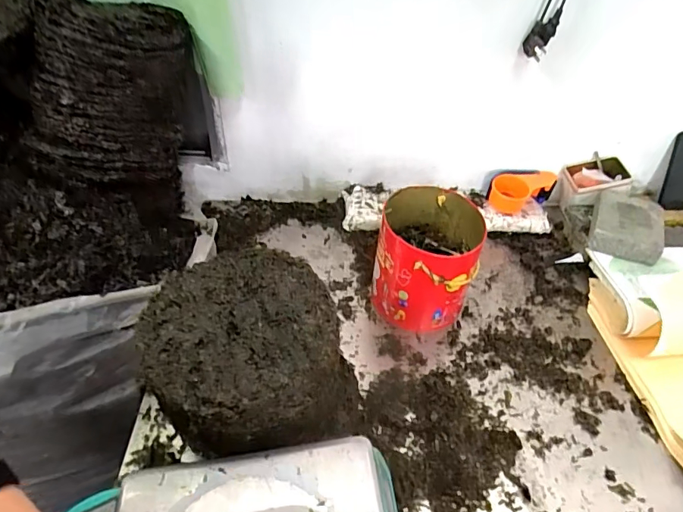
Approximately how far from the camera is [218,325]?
50.0 centimetres

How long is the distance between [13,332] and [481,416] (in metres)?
0.623

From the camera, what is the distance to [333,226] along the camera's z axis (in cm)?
95.0

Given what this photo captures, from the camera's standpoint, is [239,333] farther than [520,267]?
No

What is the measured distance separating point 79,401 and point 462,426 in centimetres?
52.8

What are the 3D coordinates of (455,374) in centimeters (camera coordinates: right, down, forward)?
(18.1, 18.7, 71.6)

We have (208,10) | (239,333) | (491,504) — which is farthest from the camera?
(208,10)

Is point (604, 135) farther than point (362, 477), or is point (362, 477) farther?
point (604, 135)

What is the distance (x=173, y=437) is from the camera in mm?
635

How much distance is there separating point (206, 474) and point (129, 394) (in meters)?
0.292

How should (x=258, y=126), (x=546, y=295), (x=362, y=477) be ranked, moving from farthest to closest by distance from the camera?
1. (x=258, y=126)
2. (x=546, y=295)
3. (x=362, y=477)

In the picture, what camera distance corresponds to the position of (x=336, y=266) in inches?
34.57

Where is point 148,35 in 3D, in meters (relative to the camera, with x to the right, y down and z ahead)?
(-0.275, -0.318, 0.683)

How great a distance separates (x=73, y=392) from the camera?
638 mm

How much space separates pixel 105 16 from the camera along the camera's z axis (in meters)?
0.657

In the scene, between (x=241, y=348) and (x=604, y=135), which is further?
(x=604, y=135)

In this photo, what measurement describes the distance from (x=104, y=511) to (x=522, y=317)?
66.2 centimetres

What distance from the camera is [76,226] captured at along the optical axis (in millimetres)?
684

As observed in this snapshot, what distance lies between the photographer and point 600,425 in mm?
659

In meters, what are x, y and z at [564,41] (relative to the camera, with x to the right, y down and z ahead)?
(0.394, -0.379, 0.788)

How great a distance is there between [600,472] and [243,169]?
0.882 metres

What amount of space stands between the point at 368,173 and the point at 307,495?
0.679m

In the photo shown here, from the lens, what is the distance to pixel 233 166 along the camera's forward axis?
1.057m
